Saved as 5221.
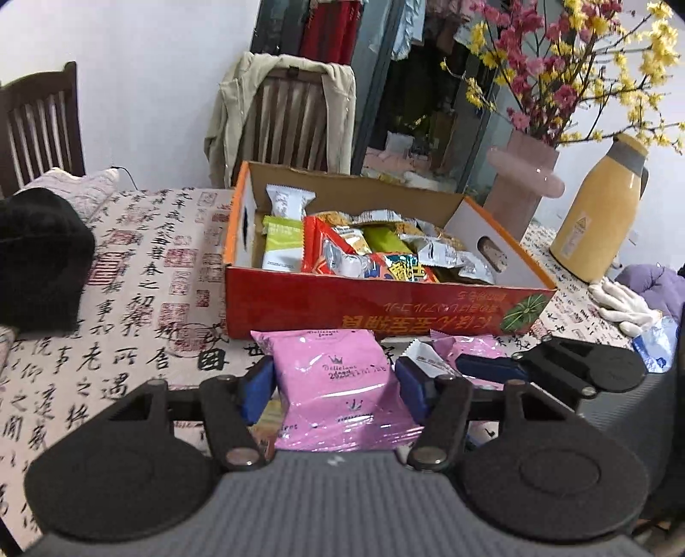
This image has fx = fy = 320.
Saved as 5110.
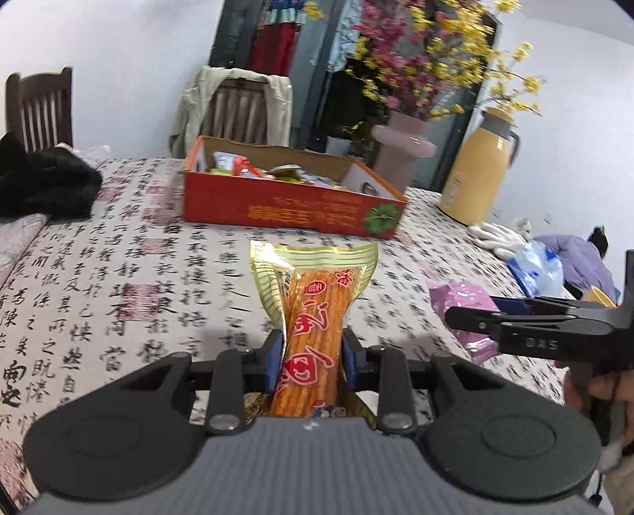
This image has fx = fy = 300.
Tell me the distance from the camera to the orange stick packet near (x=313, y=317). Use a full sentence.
The orange stick packet near (x=313, y=317) is at a depth of 5.8 inches.
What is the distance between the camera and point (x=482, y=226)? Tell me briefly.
The z-distance from the camera to point (x=482, y=226) is 24.8 inches.
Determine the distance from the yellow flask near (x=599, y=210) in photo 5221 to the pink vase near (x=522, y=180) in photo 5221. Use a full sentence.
In the real scene, the yellow flask near (x=599, y=210) in photo 5221 and the pink vase near (x=522, y=180) in photo 5221 are separated by 8.3 inches, point to point.
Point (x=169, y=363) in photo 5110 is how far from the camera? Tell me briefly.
The depth of point (x=169, y=363) in photo 5110 is 3.4 inches.
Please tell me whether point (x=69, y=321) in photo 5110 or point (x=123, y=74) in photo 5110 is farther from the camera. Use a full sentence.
Given point (x=69, y=321) in photo 5110 and point (x=123, y=74) in photo 5110, the farther one from the lens is point (x=123, y=74) in photo 5110.
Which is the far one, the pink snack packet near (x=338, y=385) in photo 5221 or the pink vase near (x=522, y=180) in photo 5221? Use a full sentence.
Of the pink snack packet near (x=338, y=385) in photo 5221 and the pink vase near (x=522, y=180) in photo 5221, the more remote from the camera is the pink vase.
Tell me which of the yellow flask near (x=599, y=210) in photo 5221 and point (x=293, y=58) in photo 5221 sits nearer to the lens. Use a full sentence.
Checking the yellow flask near (x=599, y=210) in photo 5221 against point (x=293, y=58) in photo 5221, the one with less depth is the yellow flask near (x=599, y=210) in photo 5221.
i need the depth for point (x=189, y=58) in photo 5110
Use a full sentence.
Measured from the camera, point (x=189, y=58) in photo 5110 is 52.2 inches away.
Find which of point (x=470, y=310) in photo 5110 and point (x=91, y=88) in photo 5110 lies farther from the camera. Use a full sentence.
Of point (x=470, y=310) in photo 5110 and point (x=91, y=88) in photo 5110, the one farther from the camera is point (x=91, y=88) in photo 5110.
